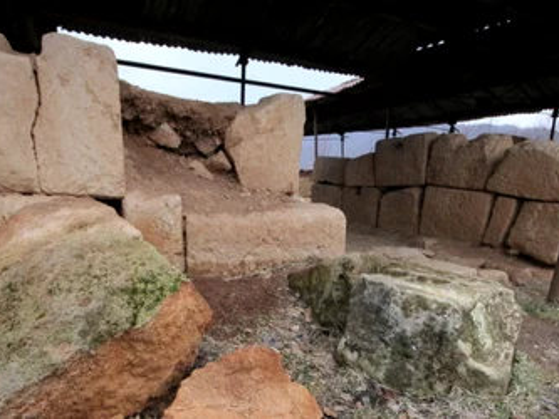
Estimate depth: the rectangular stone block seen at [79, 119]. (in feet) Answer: 8.4 feet
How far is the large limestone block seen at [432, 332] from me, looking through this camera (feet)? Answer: 6.9 feet
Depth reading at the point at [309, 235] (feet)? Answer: 11.1 feet
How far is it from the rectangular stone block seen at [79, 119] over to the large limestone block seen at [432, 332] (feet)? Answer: 7.2 feet
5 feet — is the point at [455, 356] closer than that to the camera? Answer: no
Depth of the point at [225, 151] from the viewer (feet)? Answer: 11.6 feet
